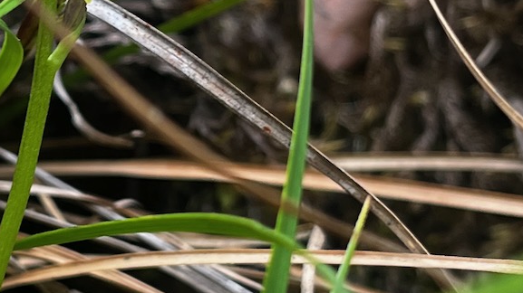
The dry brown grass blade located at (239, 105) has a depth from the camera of 18 centimetres.
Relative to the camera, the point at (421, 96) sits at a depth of 29 centimetres.
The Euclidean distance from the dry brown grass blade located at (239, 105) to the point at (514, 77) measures 13 centimetres.
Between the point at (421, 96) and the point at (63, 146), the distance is 10 centimetres.
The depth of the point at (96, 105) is 30 centimetres.
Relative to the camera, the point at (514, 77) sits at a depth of 29 centimetres.
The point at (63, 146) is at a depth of 29 centimetres.
